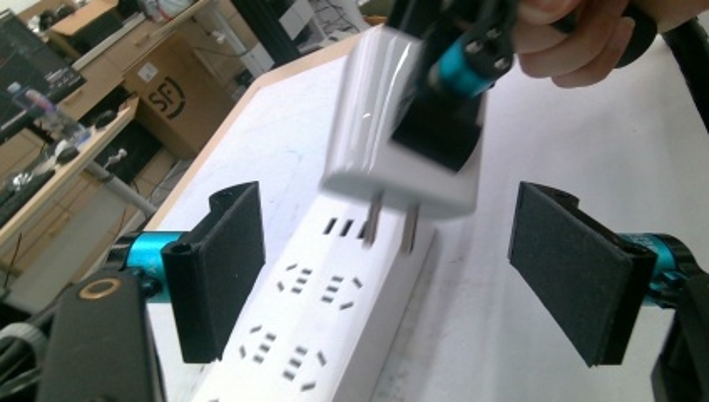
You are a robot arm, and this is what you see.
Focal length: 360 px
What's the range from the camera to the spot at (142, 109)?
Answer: 228.1cm
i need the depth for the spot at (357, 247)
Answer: 21.6cm
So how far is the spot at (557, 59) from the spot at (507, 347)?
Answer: 13.0cm
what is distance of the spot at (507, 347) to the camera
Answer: 16.9cm
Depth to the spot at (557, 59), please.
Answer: 15.3cm
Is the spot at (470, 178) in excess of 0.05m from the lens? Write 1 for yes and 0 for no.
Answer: 1
